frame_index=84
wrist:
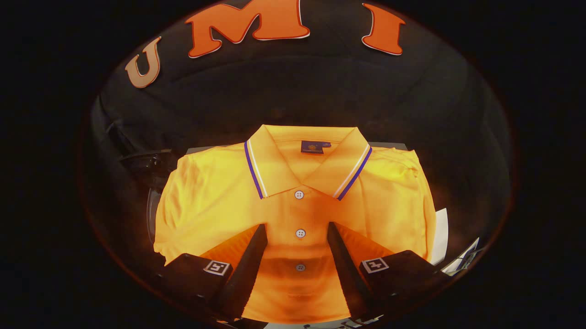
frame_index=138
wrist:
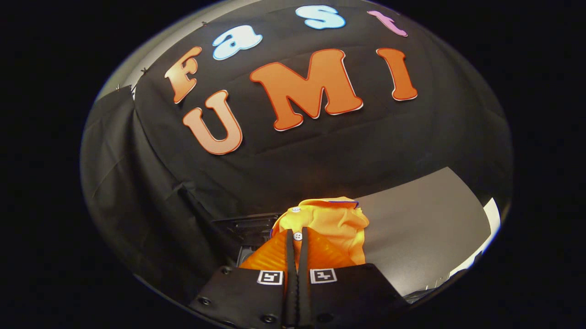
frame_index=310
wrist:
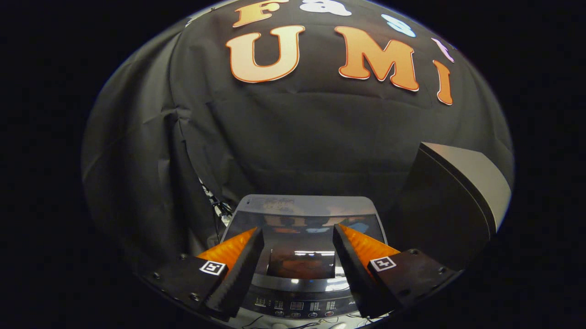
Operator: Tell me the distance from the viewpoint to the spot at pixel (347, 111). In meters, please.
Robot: 0.488
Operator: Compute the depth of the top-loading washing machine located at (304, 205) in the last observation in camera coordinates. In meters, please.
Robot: 0.349
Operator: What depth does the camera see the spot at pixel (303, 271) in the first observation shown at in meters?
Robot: 0.122
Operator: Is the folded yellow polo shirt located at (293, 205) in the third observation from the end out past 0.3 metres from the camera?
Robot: No.
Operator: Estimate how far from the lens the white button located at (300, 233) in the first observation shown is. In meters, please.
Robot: 0.149
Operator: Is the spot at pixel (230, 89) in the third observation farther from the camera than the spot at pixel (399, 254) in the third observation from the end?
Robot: Yes.
